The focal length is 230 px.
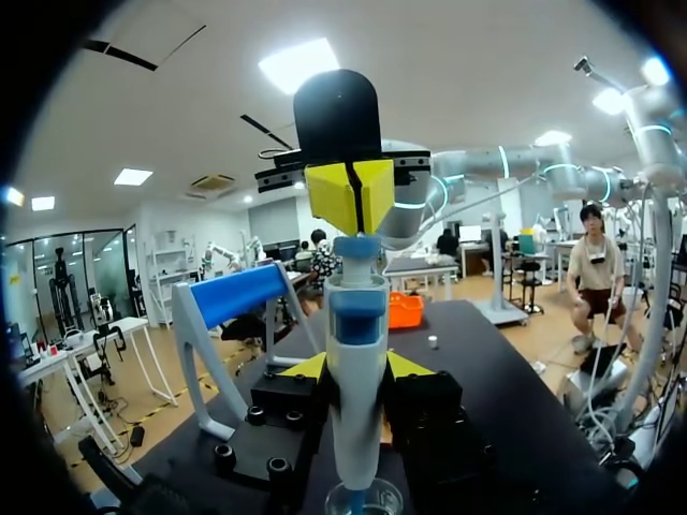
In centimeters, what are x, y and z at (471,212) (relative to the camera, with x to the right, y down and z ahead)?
(289.3, -138.8, 501.8)

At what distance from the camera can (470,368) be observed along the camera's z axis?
420 millimetres

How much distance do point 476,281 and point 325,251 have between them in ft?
10.896

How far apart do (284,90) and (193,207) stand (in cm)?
407.1

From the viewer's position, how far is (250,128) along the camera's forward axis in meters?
2.158

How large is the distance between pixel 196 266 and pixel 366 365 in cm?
541.1

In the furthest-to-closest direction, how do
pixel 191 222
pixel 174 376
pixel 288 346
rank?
1. pixel 191 222
2. pixel 174 376
3. pixel 288 346

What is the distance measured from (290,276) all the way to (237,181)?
2729 mm

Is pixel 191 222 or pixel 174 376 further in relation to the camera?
pixel 191 222

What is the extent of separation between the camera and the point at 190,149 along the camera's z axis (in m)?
2.102

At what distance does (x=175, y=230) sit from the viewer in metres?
3.613

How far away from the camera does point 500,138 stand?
9.462 feet

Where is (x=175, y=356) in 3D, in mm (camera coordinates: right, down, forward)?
(-2262, 1108, 2050)

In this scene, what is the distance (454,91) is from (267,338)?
284.9 cm

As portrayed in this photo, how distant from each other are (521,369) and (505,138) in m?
4.199

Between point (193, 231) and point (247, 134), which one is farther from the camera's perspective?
point (193, 231)

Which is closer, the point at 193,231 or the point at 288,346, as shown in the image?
the point at 288,346

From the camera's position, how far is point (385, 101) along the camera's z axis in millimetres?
2095

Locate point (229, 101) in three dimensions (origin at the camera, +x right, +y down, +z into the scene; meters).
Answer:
(-1.235, -1.646, 1.524)

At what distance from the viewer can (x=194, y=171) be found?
9.029 ft

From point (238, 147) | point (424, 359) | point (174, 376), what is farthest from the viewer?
point (238, 147)

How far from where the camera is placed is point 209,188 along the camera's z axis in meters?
3.709

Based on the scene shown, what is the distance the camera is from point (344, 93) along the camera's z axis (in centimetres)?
13.6
